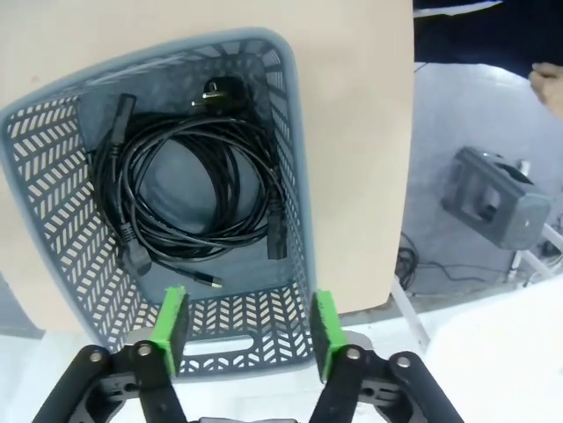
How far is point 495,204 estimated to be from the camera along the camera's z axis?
1.368 meters

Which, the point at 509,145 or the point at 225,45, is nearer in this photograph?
the point at 225,45

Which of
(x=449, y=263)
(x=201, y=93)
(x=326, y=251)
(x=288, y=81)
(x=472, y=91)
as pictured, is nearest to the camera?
(x=288, y=81)

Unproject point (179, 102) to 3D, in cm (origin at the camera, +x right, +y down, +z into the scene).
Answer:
(-10.3, -11.4, 29.4)

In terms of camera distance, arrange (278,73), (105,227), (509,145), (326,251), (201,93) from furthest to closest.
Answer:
(509,145) → (326,251) → (105,227) → (201,93) → (278,73)

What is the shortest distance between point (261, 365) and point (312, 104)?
0.282m

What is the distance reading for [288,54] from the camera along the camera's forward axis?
0.177m

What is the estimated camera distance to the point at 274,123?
30.9 centimetres

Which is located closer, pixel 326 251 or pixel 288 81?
pixel 288 81

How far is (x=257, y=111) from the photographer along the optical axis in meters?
0.311

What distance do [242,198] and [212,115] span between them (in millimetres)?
101

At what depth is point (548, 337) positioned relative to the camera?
538mm

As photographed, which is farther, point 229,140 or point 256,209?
point 256,209

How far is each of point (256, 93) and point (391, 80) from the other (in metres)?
0.146

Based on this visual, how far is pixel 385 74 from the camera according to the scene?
0.305m

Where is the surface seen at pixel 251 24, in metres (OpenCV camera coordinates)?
(-0.031, -0.186, 0.268)

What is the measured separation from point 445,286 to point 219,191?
180.7cm

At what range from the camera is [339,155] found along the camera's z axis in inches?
13.63

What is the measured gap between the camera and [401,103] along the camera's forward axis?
1.065 feet

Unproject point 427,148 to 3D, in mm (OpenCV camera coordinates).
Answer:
(649, -309, 1310)

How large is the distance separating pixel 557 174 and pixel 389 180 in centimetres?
184.7

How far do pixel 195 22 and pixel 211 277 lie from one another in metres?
0.296

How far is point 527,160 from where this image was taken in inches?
52.98
